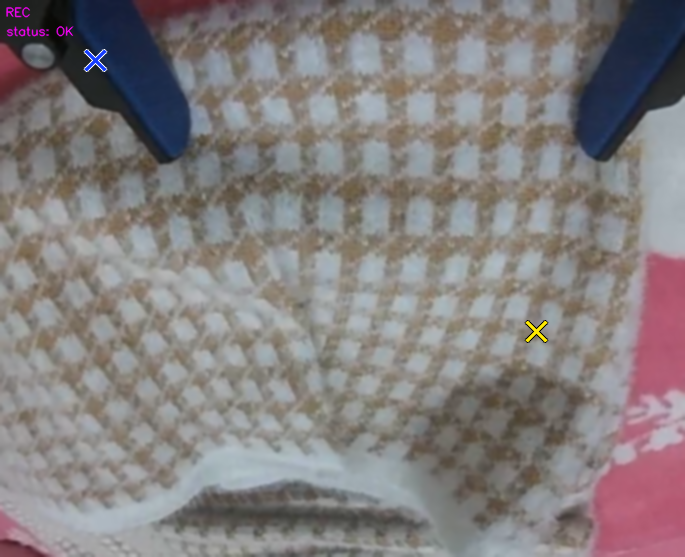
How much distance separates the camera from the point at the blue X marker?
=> 2.6 inches
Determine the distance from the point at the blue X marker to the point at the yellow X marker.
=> 4.7 inches
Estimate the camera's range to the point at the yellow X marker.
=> 4.8 inches
